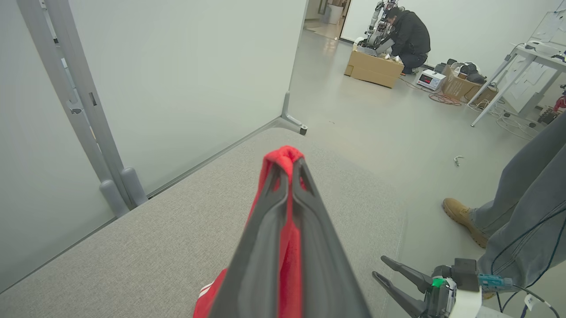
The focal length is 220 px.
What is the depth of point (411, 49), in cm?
299.0
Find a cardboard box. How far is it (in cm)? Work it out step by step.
Pixel: (373, 68)
Edge pixels: (348, 60), (398, 78)
Apparent size = sqrt((398 - 348)^2 + (78 - 60)^2) = 53 px
Real size: about 60.0 cm
Depth = focal length * real size / apparent size = 220 * 60.0 / 53 = 249.1 cm
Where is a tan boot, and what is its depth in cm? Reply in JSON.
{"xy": [462, 216], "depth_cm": 102.6}
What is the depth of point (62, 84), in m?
0.441
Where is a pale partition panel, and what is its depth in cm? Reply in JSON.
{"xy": [176, 79], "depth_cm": 66.9}
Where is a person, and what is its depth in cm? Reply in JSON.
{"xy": [409, 35], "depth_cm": 293.4}
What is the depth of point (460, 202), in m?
1.090
